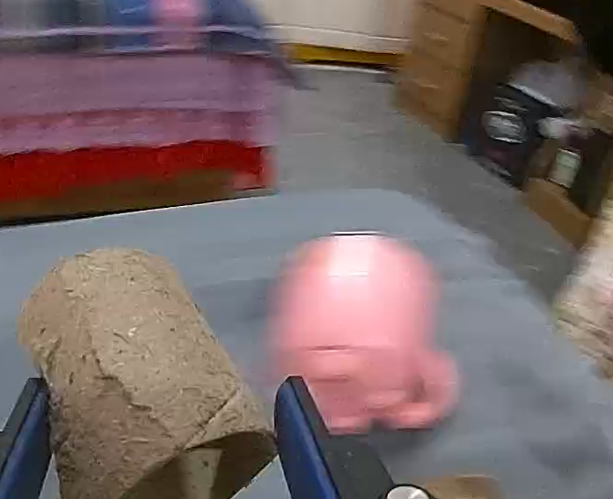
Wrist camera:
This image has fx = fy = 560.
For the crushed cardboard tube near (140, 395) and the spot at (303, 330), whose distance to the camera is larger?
The spot at (303, 330)

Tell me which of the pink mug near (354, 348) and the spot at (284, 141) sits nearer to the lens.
The pink mug near (354, 348)

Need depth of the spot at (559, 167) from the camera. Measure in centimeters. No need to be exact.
176 centimeters

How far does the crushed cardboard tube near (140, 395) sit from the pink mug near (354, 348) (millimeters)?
142 millimeters

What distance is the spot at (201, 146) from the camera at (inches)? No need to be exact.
45 inches

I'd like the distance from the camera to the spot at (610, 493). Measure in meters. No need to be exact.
0.26 meters

